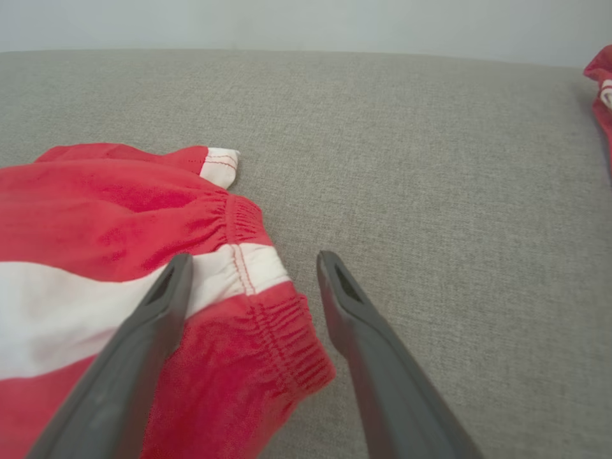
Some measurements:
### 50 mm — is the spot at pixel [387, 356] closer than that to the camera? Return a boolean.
false

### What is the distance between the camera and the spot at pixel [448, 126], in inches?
8.9 in

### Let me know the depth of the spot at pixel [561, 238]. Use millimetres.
170 mm

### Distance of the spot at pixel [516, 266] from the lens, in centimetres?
16.1 cm

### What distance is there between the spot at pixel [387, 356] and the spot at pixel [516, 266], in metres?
0.123 m

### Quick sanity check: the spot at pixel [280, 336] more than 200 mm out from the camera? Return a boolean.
false

